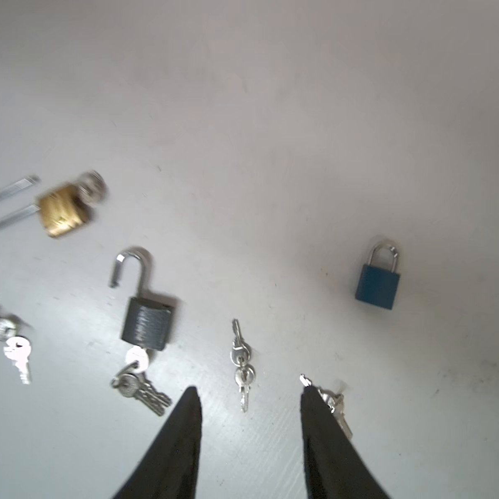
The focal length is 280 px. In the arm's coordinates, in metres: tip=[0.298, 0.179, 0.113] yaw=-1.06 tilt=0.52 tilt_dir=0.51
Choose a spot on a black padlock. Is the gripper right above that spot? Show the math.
Black padlock: at (148, 317)
Where the gripper would land: (249, 325)
Error right in the picture ~ -0.070 m
Error up in the picture ~ 0.007 m
Picture right, in the arm's axes = (cos(yaw), sin(yaw)) = (cos(-1.06), sin(-1.06)) = (0.489, -0.872)
Picture up, in the arm's axes = (-sin(yaw), cos(yaw)) = (0.872, 0.489)
Move = error right * picture right + error up * picture up = -0.070 * (0.489, -0.872) + 0.007 * (0.872, 0.489) = (-0.028, 0.064) m
Target = tip + move = (0.298, 0.179) + (-0.028, 0.064) = (0.270, 0.243) m
Length of the move = sqrt((-0.028)**2 + 0.064**2) = 0.070 m
Lined up (within 0.02 m)? 0.070 >= 0.02, so no
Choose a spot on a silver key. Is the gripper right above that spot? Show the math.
Silver key: at (18, 345)
Where the gripper would land: (249, 325)
Error right in the picture ~ -0.170 m
Error up in the picture ~ -0.013 m
Picture right, in the arm's axes = (cos(yaw), sin(yaw)) = (cos(-1.06), sin(-1.06)) = (0.489, -0.872)
Picture up, in the arm's axes = (-sin(yaw), cos(yaw)) = (0.872, 0.489)
Move = error right * picture right + error up * picture up = -0.170 * (0.489, -0.872) + (-0.013) * (0.872, 0.489) = (-0.094, 0.142) m
Target = tip + move = (0.298, 0.179) + (-0.094, 0.142) = (0.204, 0.321) m
Length of the move = sqrt((-0.094)**2 + 0.142**2) = 0.170 m
Lined up (within 0.02 m)? 0.170 >= 0.02, so no
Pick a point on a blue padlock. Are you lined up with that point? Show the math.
Blue padlock: at (379, 281)
Where the gripper would land: (249, 325)
Error right in the picture ~ 0.090 m
Error up in the picture ~ 0.030 m
Picture right, in the arm's axes = (cos(yaw), sin(yaw)) = (cos(-1.06), sin(-1.06)) = (0.489, -0.872)
Picture up, in the arm's axes = (-sin(yaw), cos(yaw)) = (0.872, 0.489)
Move = error right * picture right + error up * picture up = 0.090 * (0.489, -0.872) + 0.030 * (0.872, 0.489) = (0.070, -0.064) m
Target = tip + move = (0.298, 0.179) + (0.070, -0.064) = (0.368, 0.115) m
Length of the move = sqrt(0.070**2 + (-0.064)**2) = 0.095 m
Lined up (within 0.02 m)? 0.095 >= 0.02, so no
